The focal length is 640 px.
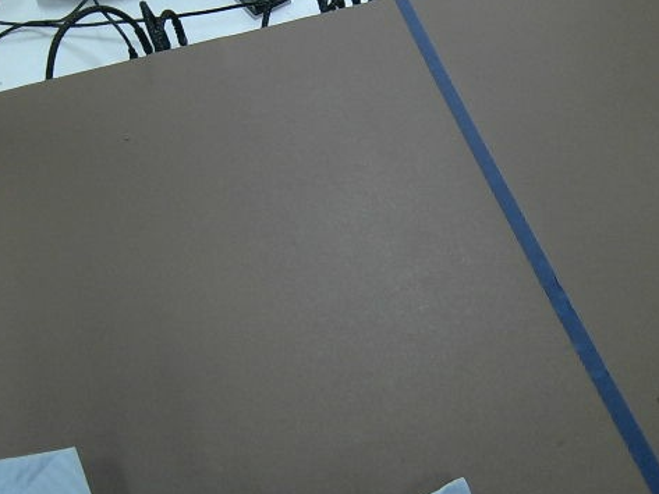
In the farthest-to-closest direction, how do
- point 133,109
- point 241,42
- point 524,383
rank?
point 241,42 → point 133,109 → point 524,383

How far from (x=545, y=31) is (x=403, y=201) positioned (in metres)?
0.18

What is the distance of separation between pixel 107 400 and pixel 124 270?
79mm

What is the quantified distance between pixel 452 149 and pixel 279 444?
21.1cm

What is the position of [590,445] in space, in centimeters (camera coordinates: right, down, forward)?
(12.3, 9.4, 29.7)

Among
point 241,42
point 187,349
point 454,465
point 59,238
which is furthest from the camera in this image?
point 241,42

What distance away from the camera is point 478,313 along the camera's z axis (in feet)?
1.12

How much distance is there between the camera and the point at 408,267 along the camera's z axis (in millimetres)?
361

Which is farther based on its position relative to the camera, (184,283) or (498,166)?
(498,166)

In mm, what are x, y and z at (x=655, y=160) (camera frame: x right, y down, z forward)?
(198, -52, 389)

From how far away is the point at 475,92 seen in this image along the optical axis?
17.08 inches

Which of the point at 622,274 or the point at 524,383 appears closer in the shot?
the point at 524,383

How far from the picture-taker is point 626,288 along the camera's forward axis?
0.34m

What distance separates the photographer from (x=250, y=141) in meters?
0.42

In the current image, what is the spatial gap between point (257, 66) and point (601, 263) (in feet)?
0.88

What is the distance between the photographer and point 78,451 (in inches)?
12.47

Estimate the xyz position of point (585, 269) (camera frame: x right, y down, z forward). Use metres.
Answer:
(0.141, 0.012, 0.351)

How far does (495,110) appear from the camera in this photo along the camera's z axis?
423 millimetres

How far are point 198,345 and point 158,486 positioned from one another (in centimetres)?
7.4

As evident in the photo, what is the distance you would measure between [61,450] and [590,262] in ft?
0.96

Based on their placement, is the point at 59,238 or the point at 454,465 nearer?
the point at 454,465

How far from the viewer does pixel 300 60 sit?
465mm

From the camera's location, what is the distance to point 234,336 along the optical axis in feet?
1.13
